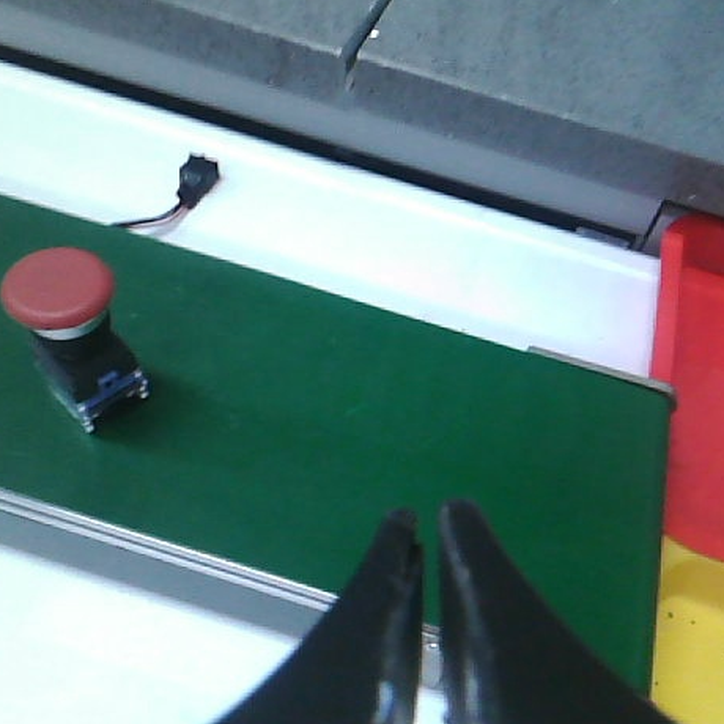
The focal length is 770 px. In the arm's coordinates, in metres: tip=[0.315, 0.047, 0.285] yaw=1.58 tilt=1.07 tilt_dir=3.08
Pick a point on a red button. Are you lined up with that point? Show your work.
Red button: at (59, 287)
Going straight down, the gripper lands: below the picture
Offset right in the picture ≈ -0.122 m
Offset up in the picture ≈ 0.146 m
Picture right, in the arm's axes = (cos(yaw), sin(yaw)) = (cos(1.58), sin(1.58)) = (-0.009, 1.000)
Picture up, in the arm's axes = (-sin(yaw), cos(yaw)) = (-1.000, -0.009)
Move = offset right × picture right + offset up × picture up = -0.122 × (-0.009, 1.000) + 0.146 × (-1.000, -0.009) = (-0.145, -0.123) m
Goal = tip + move = (0.315, 0.047) + (-0.145, -0.123) = (0.170, -0.076) m
Length of the move = √((-0.145)² + (-0.123)²) = 0.190 m
Lined up (within 0.02 m)? 0.190 ≥ 0.02, so no
